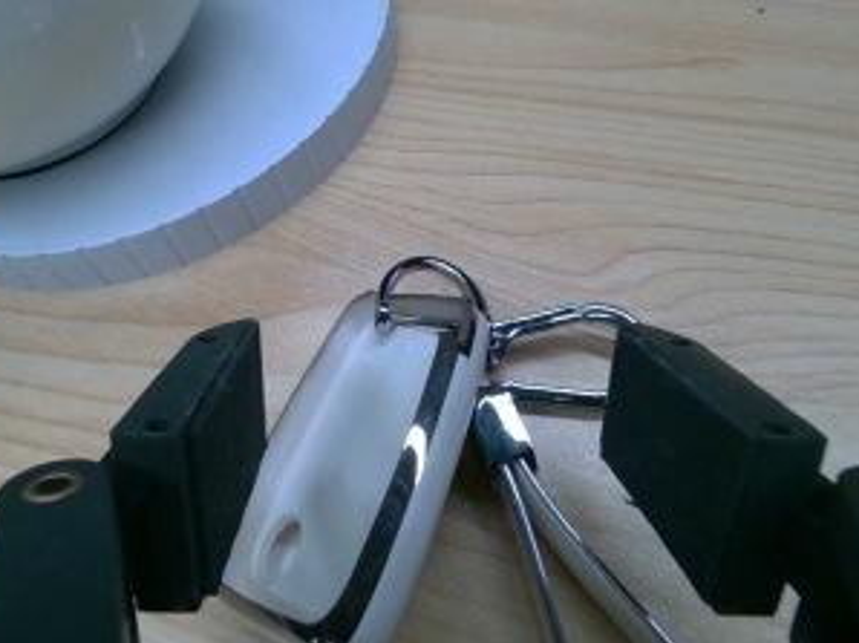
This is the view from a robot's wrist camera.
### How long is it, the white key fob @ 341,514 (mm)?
65 mm

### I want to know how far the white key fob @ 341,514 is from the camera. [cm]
10.8 cm

